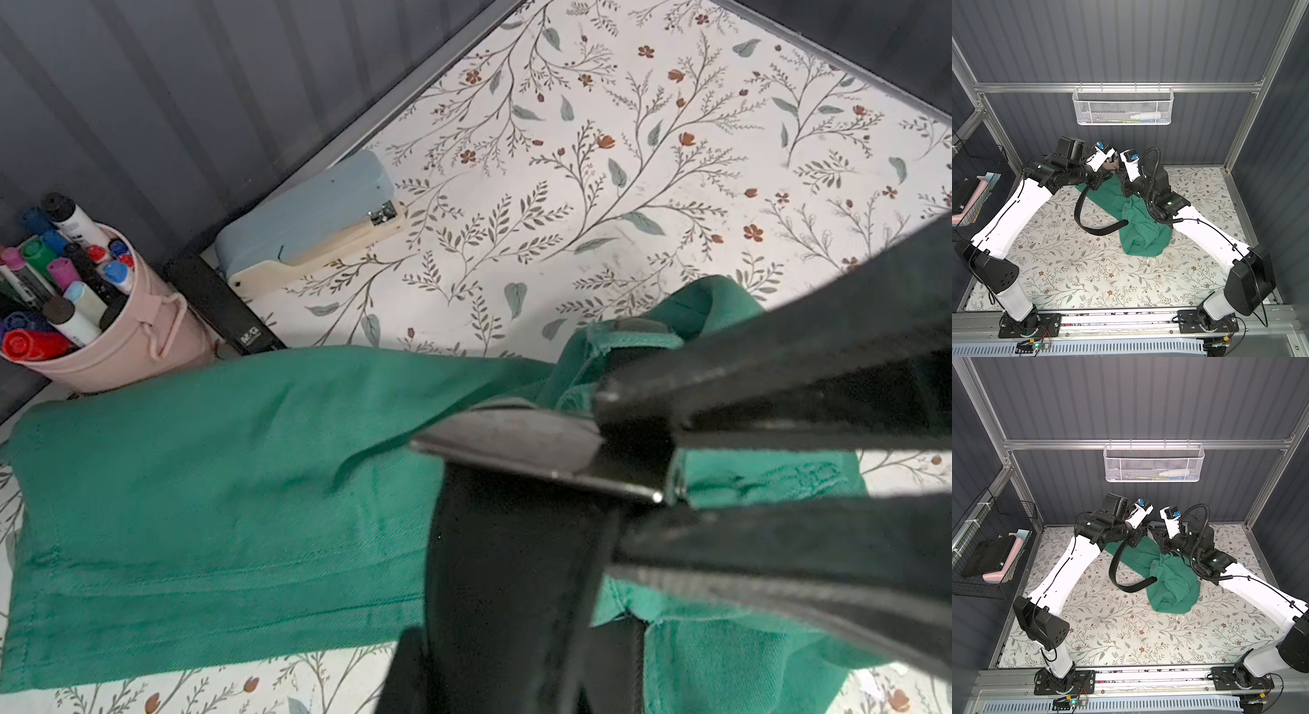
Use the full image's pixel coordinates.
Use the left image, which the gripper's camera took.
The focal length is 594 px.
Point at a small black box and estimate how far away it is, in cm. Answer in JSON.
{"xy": [231, 307], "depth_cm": 44.1}
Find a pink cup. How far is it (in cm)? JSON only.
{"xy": [111, 334], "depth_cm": 35.7}
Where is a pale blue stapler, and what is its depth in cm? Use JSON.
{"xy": [312, 225], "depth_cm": 46.0}
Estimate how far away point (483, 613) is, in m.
0.08
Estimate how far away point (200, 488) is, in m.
0.41
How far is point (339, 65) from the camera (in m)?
0.53
